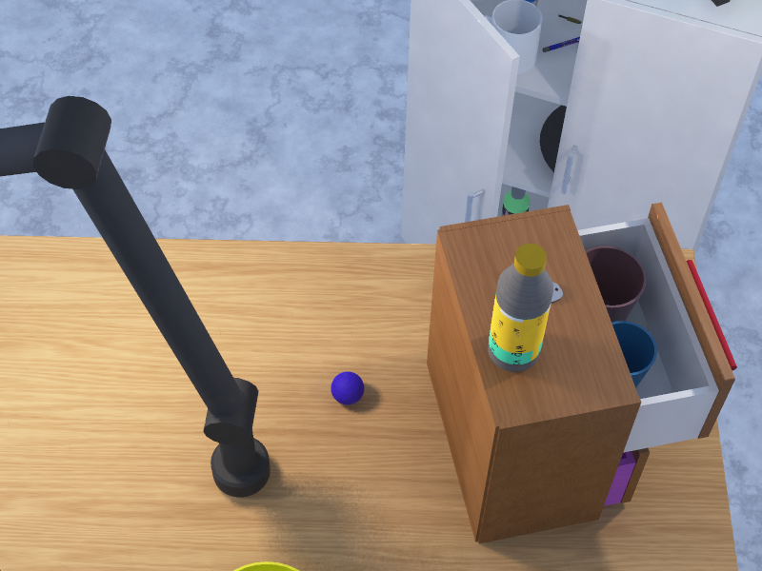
Depth to the bottle at <521, 310>, please. In m, please. Reply in plain English. Roughly 1.31m from the viewpoint.
Is the distance from the camera to the spot at pixel <58, 484> smaller than the distance from the camera to the spot at pixel <399, 208>? (yes/no) yes
Determine whether the ball at <347, 387> is located at a distance greater than 0.9m from the camera. (yes/no) yes
quick q: the spot at pixel <91, 115> farther from cam than the spot at pixel <680, 444>? (yes/no) no
Estimate the camera's range to the spot at pixel <172, 146>. In m, please. Reply in plain English. It's about 3.04m away.
Tell me whether the spot at pixel <691, 385> is closer to the camera than the spot at pixel <357, 185>. (yes/no) yes
For the log: distance between the spot at pixel <172, 146> and the ball at <347, 387>, in m? Reply in plain English. 1.48m
